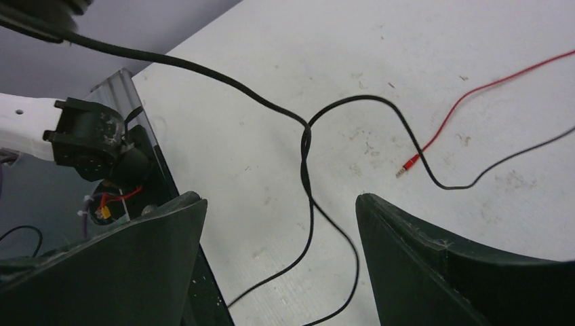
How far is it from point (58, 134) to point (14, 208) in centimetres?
32.7

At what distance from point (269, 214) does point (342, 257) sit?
10.8 cm

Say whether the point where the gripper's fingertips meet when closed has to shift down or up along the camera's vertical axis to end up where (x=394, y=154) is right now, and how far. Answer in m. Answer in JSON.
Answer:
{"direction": "up", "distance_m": 0.028}

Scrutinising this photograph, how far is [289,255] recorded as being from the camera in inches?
14.02

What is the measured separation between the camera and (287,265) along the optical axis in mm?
352

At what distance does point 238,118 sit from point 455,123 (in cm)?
31.2

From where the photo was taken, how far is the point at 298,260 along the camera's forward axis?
1.146 feet

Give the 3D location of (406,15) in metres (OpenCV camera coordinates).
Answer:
(0.196, -0.237, 0.471)

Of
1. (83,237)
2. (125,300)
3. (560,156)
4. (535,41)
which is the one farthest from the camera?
(83,237)

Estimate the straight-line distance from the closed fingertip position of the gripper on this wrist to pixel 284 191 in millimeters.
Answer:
248

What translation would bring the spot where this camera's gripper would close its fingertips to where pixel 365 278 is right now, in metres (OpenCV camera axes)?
(0.091, 0.109, 0.171)

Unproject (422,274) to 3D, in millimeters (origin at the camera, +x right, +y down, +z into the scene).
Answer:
(39, 31, 82)

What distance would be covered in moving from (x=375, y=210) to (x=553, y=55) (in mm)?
421

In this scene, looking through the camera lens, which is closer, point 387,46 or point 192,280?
point 192,280

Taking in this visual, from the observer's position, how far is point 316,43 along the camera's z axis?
50.3 cm

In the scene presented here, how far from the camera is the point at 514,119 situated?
0.348 m

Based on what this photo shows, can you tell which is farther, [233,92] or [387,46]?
[233,92]

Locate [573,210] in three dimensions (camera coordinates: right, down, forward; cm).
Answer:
(28.9, 4.8, 29.2)

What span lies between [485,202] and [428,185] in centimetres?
5.9

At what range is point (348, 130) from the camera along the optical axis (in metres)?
0.409

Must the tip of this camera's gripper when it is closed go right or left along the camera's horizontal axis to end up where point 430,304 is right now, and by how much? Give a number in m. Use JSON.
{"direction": "right", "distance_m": 0.042}

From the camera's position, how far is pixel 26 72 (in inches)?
21.71

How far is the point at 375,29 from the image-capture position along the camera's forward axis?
0.477 metres

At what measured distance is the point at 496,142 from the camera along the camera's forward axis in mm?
342

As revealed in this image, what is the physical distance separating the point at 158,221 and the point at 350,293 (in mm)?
275

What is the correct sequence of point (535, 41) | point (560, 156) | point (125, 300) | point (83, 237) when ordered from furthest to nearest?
point (83, 237), point (535, 41), point (560, 156), point (125, 300)

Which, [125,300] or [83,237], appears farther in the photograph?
[83,237]
